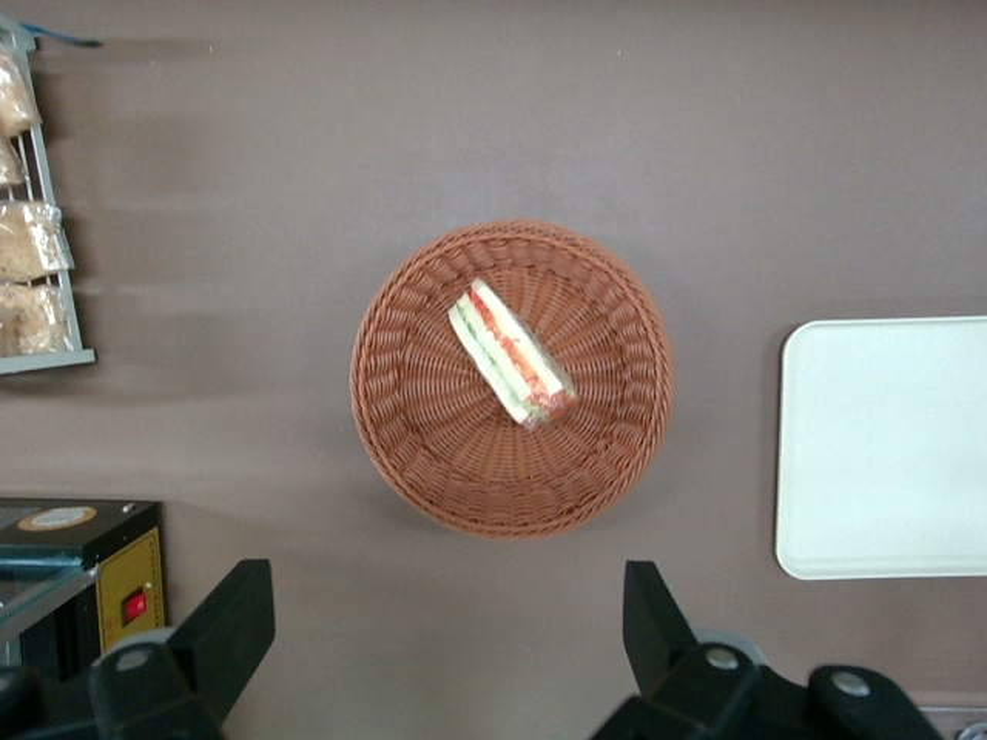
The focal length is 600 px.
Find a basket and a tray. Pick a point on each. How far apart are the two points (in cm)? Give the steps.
Basket: at (404, 446), depth ≈ 58.3 cm
Tray: at (885, 446), depth ≈ 59.9 cm
Gap in the image plane ≈ 48.1 cm
Depth gap = 59.9 - 58.3 = 1.6 cm
Straight-line distance = sqrt(gap in the image plane^2 + depth gap^2) = sqrt(48.1^2 + 1.6^2) = 48.1 cm
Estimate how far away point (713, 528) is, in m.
0.61
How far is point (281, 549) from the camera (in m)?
0.63
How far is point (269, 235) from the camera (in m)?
0.58
